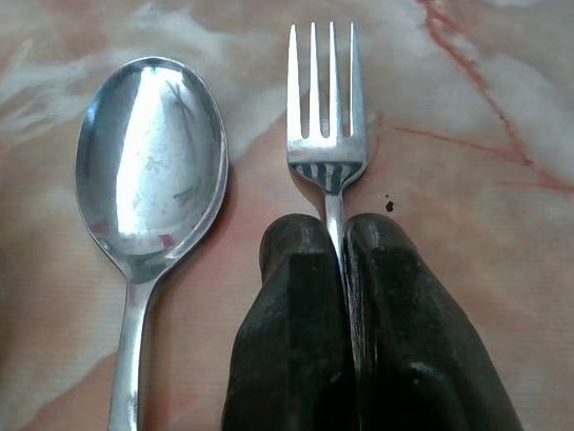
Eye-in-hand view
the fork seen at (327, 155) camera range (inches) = 4.7
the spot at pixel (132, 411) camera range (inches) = 3.1
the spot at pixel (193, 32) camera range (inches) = 6.0
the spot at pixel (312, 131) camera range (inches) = 4.9
